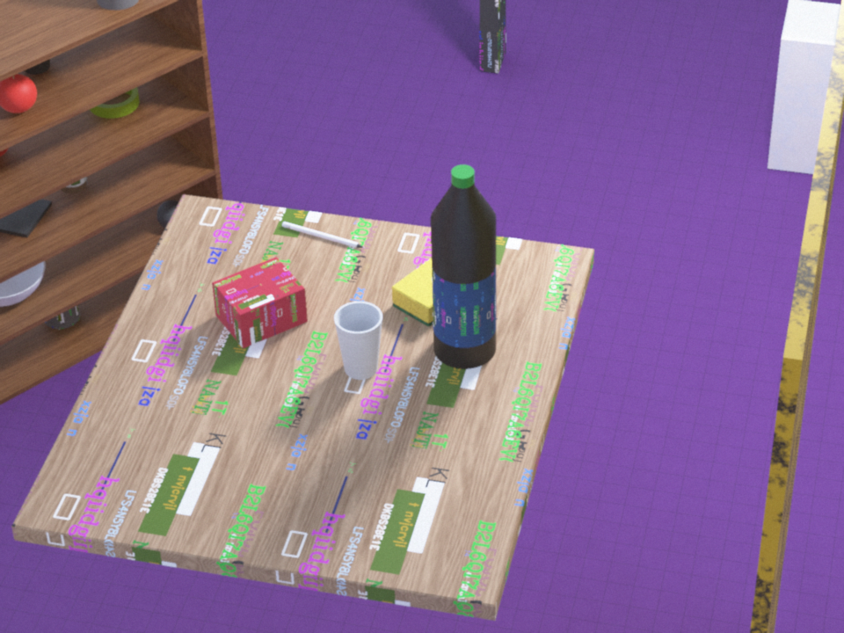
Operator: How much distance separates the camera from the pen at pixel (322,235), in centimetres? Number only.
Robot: 318
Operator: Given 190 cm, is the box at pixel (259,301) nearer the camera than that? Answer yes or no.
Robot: no
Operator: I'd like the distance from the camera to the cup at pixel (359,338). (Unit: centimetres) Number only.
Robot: 289
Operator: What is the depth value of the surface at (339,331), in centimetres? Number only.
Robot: 290
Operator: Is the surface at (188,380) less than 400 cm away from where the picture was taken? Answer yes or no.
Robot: yes
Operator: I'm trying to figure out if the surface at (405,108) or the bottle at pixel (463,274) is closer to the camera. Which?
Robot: bottle at pixel (463,274)
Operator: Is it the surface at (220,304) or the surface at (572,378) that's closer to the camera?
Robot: surface at (220,304)
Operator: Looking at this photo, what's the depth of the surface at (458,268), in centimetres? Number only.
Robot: 285
